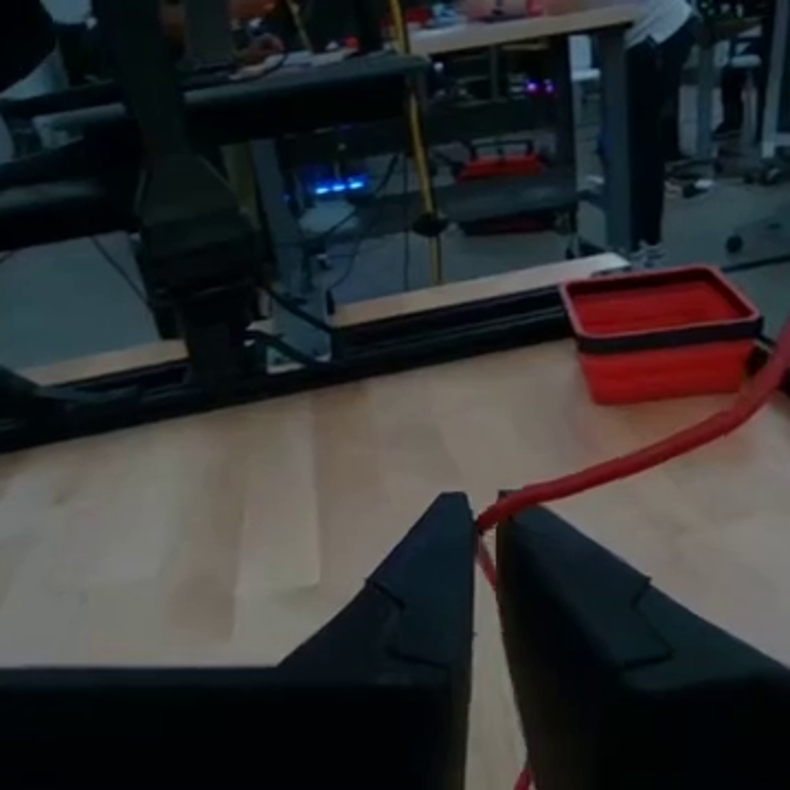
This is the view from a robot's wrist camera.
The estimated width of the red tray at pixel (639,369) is 10.9 cm.
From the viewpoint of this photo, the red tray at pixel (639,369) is 44.7 cm away.
